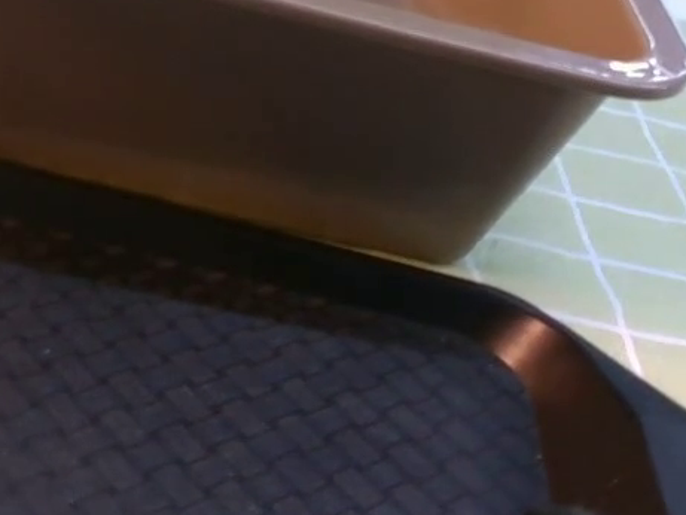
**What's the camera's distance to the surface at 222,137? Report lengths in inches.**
13.6

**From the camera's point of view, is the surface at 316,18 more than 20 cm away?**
Yes

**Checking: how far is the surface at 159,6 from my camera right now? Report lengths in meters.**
0.312

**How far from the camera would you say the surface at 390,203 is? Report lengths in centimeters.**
36.3

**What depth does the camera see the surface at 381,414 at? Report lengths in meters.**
0.317

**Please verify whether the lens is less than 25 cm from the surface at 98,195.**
No

